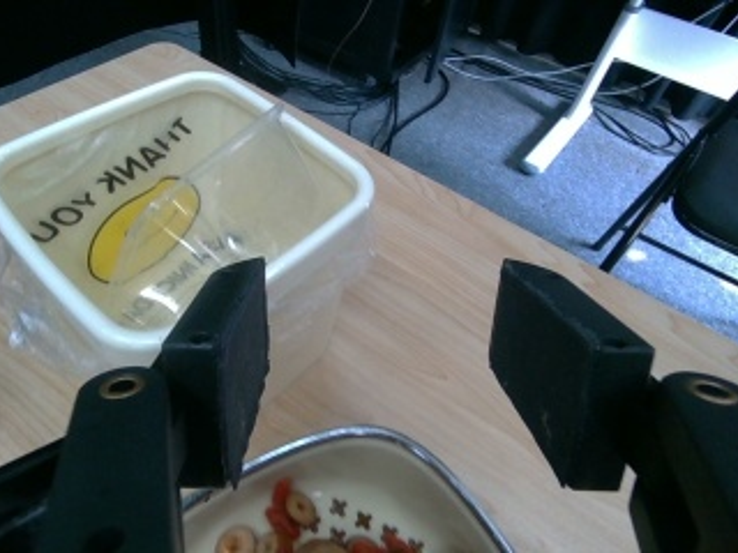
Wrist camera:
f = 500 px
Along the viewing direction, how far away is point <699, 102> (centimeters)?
Maybe 186.0 centimeters.
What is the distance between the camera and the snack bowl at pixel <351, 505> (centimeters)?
20.4 centimeters or so.
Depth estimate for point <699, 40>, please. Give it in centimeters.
It's 145.5 centimeters away.
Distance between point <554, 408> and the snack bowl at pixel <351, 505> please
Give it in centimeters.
My estimate is 14.6 centimeters.
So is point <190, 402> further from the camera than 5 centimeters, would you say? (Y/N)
Y
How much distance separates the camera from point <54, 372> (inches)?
I'd estimate 12.6 inches.
